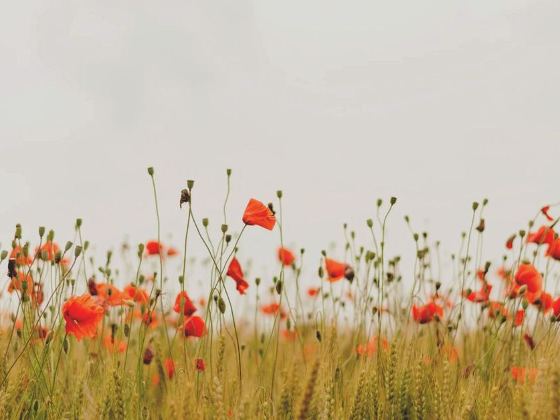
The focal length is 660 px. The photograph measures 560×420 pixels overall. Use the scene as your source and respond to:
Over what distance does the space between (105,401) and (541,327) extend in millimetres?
2491

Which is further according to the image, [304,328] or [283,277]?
[304,328]

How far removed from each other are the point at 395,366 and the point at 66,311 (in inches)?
50.0

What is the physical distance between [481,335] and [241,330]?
155cm

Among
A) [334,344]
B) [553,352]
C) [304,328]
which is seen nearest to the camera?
[553,352]

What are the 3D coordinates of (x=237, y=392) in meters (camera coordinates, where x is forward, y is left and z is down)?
(2.52, 0.16, 0.70)

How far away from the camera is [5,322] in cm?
304

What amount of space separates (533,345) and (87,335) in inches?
86.9

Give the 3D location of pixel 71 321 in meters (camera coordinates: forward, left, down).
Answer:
(2.43, 0.78, 0.42)

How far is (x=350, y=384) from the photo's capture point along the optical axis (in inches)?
121

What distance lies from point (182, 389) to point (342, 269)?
1.54 metres

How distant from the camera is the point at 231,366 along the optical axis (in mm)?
3183

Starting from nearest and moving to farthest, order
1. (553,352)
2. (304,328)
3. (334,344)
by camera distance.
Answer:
(553,352) → (334,344) → (304,328)

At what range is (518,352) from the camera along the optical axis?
3.25 metres

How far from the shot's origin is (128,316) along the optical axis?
339cm

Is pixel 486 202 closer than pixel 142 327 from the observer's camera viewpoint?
No

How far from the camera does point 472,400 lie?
2.39 meters

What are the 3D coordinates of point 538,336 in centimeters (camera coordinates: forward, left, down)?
(372, -143, 70)

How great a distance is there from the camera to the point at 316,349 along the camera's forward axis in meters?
2.71

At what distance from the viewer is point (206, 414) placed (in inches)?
89.5

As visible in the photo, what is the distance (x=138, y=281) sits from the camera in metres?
3.00

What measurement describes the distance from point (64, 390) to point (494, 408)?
1.66m

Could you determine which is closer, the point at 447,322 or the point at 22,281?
the point at 22,281
